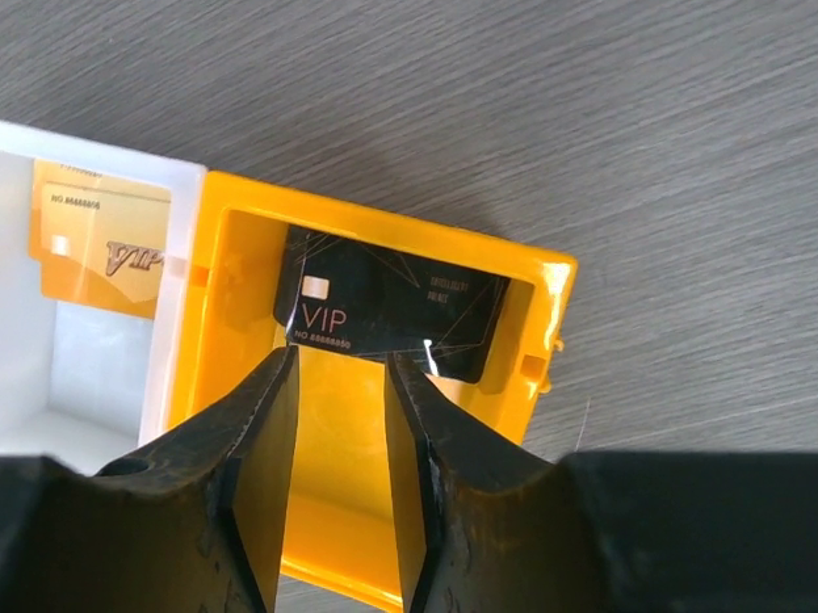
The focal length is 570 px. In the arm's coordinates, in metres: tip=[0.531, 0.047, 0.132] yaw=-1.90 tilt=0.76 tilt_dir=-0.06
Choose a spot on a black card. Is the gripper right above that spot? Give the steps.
Black card: pixel (373, 301)
Going straight down, the gripper lands at: (394, 308)
Gap right in the image ≈ -0.009 m
Gap up in the image ≈ 0.002 m
Image right, in the arm's axes = (cos(yaw), sin(yaw)) = (cos(-1.90), sin(-1.90)) = (-0.323, -0.946)
Image up, in the arm's axes = (-sin(yaw), cos(yaw)) = (0.946, -0.323)
Move = gap right × image right + gap up × image up = -0.009 × (-0.323, -0.946) + 0.002 × (0.946, -0.323) = (0.005, 0.008) m
New position = tip + move = (0.531, 0.047) + (0.005, 0.008) = (0.536, 0.055) m
Distance to move = √(0.005² + 0.008²) = 0.009 m
Lined up (within 0.02 m)? 0.009 < 0.02, so yes
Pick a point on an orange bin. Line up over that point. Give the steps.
Orange bin: pixel (338, 548)
Going straight down, the gripper lands at: (394, 308)
Gap right in the image ≈ -0.024 m
Gap up in the image ≈ -0.114 m
Image right, in the arm's axes = (cos(yaw), sin(yaw)) = (cos(-1.90), sin(-1.90)) = (-0.323, -0.946)
Image up, in the arm's axes = (-sin(yaw), cos(yaw)) = (0.946, -0.323)
Move = gap right × image right + gap up × image up = -0.024 × (-0.323, -0.946) + (-0.114) × (0.946, -0.323) = (-0.100, 0.060) m
New position = tip + move = (0.531, 0.047) + (-0.100, 0.060) = (0.431, 0.107) m
Distance to move = √((-0.100)² + 0.060²) = 0.117 m
Lined up already (within 0.02 m)? 0.117 ≥ 0.02, so no
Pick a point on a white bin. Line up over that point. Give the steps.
White bin: pixel (25, 380)
Going straight down, the gripper lands at: (394, 308)
Gap right in the image ≈ -0.192 m
Gap up in the image ≈ -0.048 m
Image right, in the arm's axes = (cos(yaw), sin(yaw)) = (cos(-1.90), sin(-1.90)) = (-0.323, -0.946)
Image up, in the arm's axes = (-sin(yaw), cos(yaw)) = (0.946, -0.323)
Move = gap right × image right + gap up × image up = -0.192 × (-0.323, -0.946) + (-0.048) × (0.946, -0.323) = (0.017, 0.197) m
New position = tip + move = (0.531, 0.047) + (0.017, 0.197) = (0.548, 0.244) m
Distance to move = √(0.017² + 0.197²) = 0.198 m
Lined up already (within 0.02 m)? 0.198 ≥ 0.02, so no
